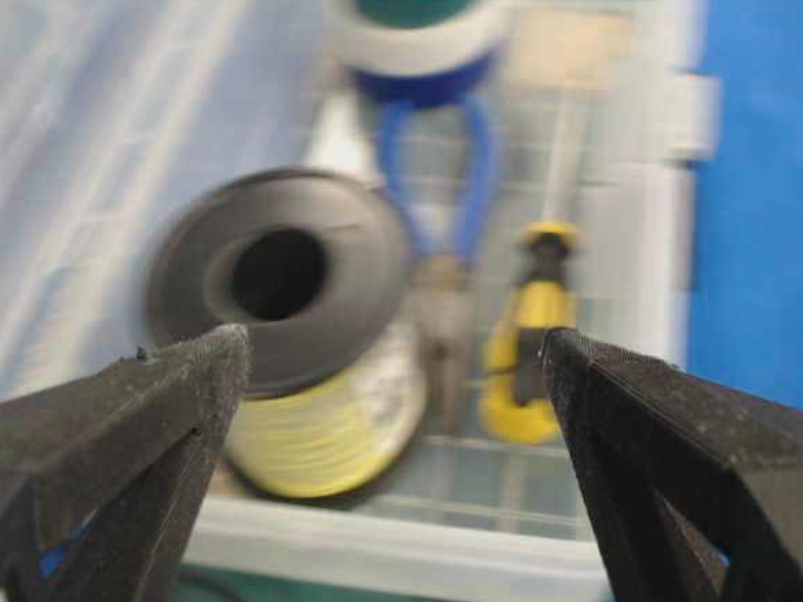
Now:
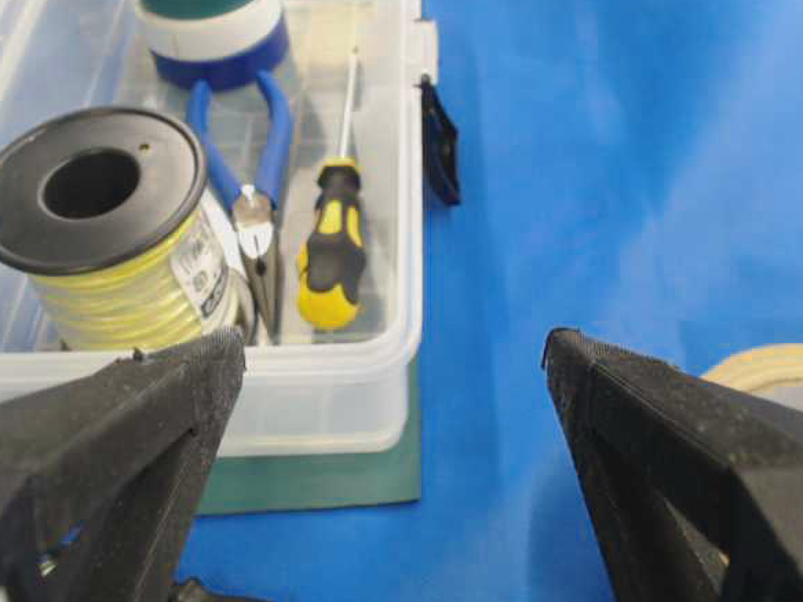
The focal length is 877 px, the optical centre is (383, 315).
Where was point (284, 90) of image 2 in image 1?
[495, 118]
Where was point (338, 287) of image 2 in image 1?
[538, 405]
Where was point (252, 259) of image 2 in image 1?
[431, 339]
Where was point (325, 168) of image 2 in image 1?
[536, 233]
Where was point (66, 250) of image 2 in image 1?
hidden
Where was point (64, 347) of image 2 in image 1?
hidden
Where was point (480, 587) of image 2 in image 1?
out of view
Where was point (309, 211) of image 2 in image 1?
[507, 283]
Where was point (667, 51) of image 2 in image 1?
out of view
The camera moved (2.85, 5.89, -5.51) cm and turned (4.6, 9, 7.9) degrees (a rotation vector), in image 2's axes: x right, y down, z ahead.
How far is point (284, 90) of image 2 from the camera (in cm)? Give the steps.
Same point in image 1: (495, 118)
Lens distortion: small
With the camera's turn undone = (495, 118) rotated by (-4.6, -9, -7.9) degrees = (334, 188)
Disparity in y = 188 - 90 = 98 px
Pixels from centre = 188 - 315 = -127 px
Depth = (focal length × move down - pixels from centre × move ahead) / disparity = (877 × 5.89 - (-127) × (-5.51)) / 98 = (5165.53 - 699.77) / 98 = 4465.76 / 98 = 45.6 cm
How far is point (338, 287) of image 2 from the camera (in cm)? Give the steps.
Same point in image 1: (538, 405)
Lens distortion: small
With the camera's turn undone = (538, 405) rotated by (-4.6, -9, -7.9) degrees = (416, 462)
Disparity in y = 462 - 287 = 175 px
Pixels from centre = 462 - 315 = 147 px
Depth = (focal length × move down - pixels from centre × move ahead) / disparity = (877 × 5.89 - 147 × (-5.51)) / 175 = (5165.53 - (-809.97)) / 175 = 5975.5 / 175 = 34.1 cm
